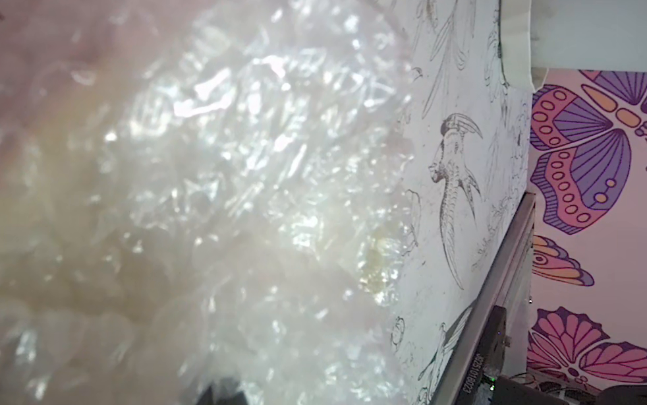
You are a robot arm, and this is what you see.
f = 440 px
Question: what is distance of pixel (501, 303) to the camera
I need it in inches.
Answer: 19.7in.

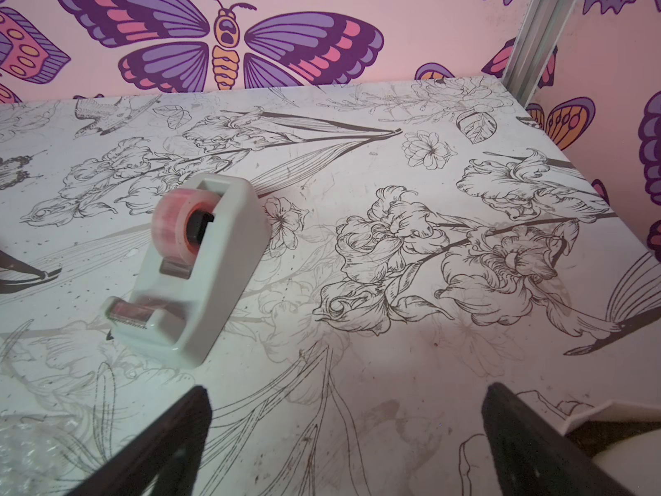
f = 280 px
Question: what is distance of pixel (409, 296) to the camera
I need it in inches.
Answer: 7.7in.

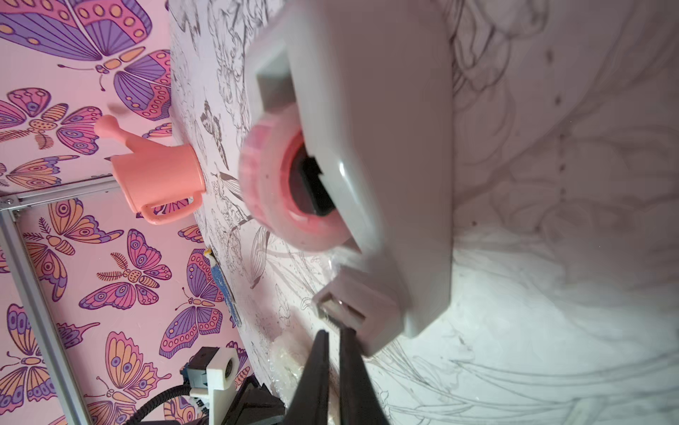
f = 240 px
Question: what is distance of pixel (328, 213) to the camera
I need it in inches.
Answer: 3.2in.

